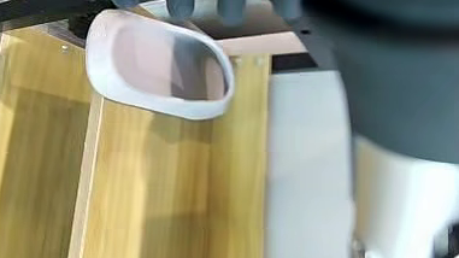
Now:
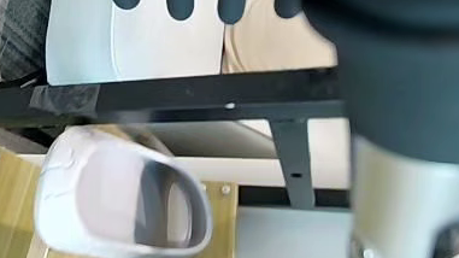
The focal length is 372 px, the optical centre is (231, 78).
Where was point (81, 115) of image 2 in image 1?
[107, 1]
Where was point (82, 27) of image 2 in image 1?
out of view
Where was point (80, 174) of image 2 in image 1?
[112, 44]
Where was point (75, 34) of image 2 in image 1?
out of view
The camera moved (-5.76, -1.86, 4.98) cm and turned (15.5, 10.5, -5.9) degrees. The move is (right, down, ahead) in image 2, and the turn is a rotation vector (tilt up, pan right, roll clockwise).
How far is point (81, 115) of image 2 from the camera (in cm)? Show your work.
Same point in image 1: (107, 1)
Lens distortion: small
Without the rotation = (107, 1) rotated by (-15.5, -10.5, 5.9) degrees = (33, 84)
Shift in x = 33 - 81 = -48 px
Pixels from centre = 33 - 231 = -198 px
Depth = (focal length * move right - pixels from centre * move ahead) / shift = (372 * (-5.76) - (-198) * 4.98) / (-48) = (-2142.72 - (-986.04)) / (-48) = -1156.68 / (-48) = 24.1 cm
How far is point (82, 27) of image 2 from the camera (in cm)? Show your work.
Same point in image 1: out of view, so can't triangulate
Depth by eye: about 60.6 cm
